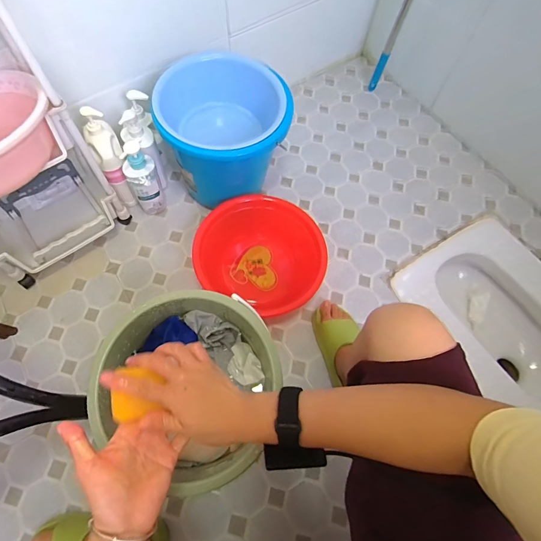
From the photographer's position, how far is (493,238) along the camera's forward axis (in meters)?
1.092

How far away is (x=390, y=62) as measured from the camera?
52.65 inches

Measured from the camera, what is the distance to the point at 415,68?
49.04 inches

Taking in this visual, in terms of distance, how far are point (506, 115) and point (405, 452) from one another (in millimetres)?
990

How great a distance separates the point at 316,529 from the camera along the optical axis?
0.754 meters

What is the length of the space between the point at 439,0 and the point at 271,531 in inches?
59.23

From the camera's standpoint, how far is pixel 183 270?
93.8cm

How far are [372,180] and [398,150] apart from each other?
0.510ft

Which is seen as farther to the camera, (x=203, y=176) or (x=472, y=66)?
(x=472, y=66)

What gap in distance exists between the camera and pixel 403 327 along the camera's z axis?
414 millimetres

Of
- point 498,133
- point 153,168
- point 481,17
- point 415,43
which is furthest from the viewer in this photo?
point 415,43

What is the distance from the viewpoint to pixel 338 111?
1.211 meters

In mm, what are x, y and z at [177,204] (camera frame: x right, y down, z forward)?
(-292, -206, 1024)

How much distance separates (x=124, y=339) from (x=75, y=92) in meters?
0.650

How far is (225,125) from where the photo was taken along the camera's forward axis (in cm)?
90.7

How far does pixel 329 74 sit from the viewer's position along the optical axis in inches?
49.69

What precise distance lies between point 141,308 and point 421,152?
1026 mm

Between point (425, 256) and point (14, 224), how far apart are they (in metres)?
1.184

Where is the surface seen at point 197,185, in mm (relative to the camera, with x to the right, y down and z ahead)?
(-203, -233, 911)

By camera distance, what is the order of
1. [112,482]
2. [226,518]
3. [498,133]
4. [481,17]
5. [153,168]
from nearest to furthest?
[112,482] < [226,518] < [153,168] < [481,17] < [498,133]

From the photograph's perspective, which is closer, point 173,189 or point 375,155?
point 173,189

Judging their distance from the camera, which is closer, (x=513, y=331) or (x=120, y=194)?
(x=120, y=194)

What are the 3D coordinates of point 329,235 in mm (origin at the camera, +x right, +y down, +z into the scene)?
(170, -106, 1041)
